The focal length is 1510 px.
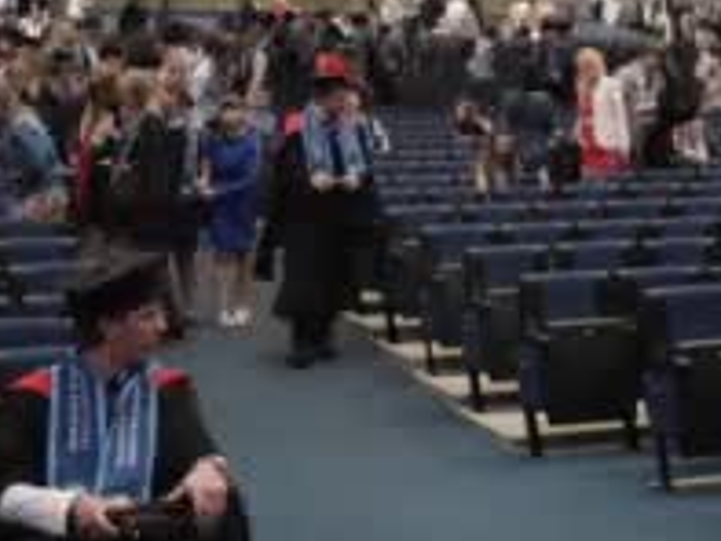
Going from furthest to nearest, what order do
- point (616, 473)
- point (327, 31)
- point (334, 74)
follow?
point (327, 31) > point (334, 74) > point (616, 473)

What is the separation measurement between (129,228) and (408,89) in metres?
9.44

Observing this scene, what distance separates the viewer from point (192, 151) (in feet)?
29.9

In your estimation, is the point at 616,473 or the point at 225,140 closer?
the point at 616,473

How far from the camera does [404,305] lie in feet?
29.9

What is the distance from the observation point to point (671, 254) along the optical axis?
26.2ft

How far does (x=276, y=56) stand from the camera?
15875 millimetres

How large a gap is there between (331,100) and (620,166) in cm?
358

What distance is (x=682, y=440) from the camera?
6.05m

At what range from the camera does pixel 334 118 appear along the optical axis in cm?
885

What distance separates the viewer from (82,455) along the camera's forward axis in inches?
154

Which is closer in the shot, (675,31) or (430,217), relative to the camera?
(430,217)

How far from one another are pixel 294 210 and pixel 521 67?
324 inches

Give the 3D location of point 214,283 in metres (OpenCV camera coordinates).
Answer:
(-0.99, 0.08, 10.69)

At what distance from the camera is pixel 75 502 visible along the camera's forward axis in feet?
12.1

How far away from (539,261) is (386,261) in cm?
163

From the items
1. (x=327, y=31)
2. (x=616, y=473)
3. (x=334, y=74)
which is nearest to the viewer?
(x=616, y=473)

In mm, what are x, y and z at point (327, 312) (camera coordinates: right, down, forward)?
(-174, 232, 8654)

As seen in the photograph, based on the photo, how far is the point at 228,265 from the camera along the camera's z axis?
1003cm

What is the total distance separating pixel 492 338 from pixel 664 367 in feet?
4.49

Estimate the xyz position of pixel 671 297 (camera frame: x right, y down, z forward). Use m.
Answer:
(1.37, 0.12, 6.58)

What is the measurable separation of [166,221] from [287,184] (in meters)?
0.70
